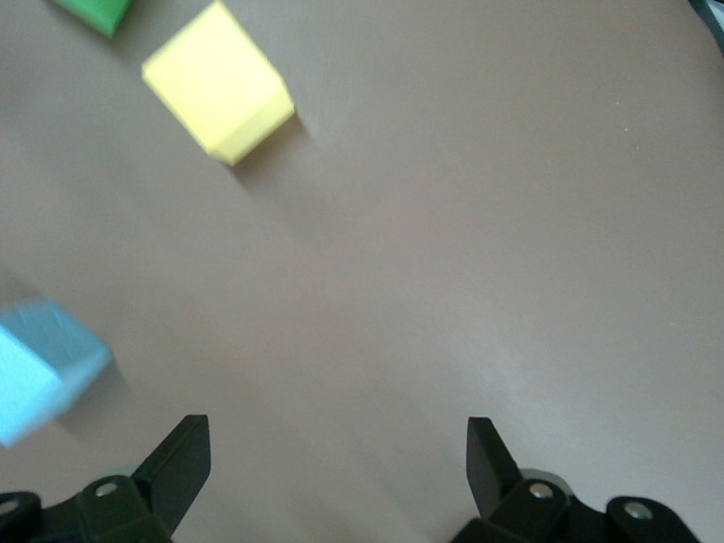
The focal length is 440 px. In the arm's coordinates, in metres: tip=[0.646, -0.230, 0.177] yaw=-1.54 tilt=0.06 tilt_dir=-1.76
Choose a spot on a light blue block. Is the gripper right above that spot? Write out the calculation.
Light blue block: pixel (40, 367)
Where the gripper would land: (339, 332)
Error right in the image ≈ -0.191 m
Error up in the image ≈ -0.004 m
Image right, in the arm's axes = (cos(yaw), sin(yaw)) = (cos(-1.54), sin(-1.54)) = (0.031, -1.000)
Image up, in the arm's axes = (-sin(yaw), cos(yaw)) = (1.000, 0.031)
Move = error right * image right + error up * image up = -0.191 * (0.031, -1.000) + (-0.004) * (1.000, 0.031) = (-0.010, 0.191) m
New position = tip + move = (0.646, -0.230) + (-0.010, 0.191) = (0.636, -0.039) m
Distance to move = sqrt((-0.010)^2 + 0.191^2) = 0.191 m
Lined up (within 0.02 m)? 0.191 >= 0.02, so no
